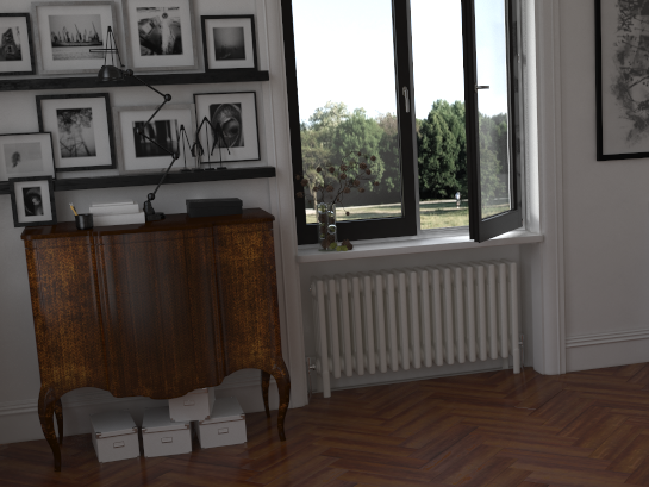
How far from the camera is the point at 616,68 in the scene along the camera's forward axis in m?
6.45

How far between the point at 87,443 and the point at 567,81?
3.51 metres

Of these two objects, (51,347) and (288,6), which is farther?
(288,6)

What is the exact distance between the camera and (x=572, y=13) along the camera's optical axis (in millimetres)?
6364

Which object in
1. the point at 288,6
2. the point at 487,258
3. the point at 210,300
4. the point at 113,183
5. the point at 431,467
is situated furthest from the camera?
the point at 487,258

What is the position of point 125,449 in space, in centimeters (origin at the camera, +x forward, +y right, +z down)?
(554, -103, 107)

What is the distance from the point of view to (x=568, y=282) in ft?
21.5

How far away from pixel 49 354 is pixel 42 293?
1.00 feet

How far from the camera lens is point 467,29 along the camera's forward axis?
5944 mm

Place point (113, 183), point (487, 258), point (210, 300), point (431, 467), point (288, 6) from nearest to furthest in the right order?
point (431, 467)
point (210, 300)
point (113, 183)
point (288, 6)
point (487, 258)

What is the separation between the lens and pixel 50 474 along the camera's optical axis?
5.39m

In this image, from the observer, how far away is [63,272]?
5298 mm

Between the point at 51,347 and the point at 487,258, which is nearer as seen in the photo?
the point at 51,347

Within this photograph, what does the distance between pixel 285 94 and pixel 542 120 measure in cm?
158

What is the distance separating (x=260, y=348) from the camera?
555 cm

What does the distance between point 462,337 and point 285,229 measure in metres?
1.36

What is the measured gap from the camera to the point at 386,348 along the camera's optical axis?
663 centimetres

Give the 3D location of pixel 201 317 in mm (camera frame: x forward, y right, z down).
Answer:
(5409, -616, 376)

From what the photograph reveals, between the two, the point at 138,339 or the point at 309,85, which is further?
the point at 309,85

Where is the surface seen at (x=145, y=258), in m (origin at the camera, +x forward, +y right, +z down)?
(5.31, -0.87, 0.08)

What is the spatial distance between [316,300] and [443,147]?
3.76m

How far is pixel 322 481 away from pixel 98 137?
7.37ft

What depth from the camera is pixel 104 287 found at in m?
5.30
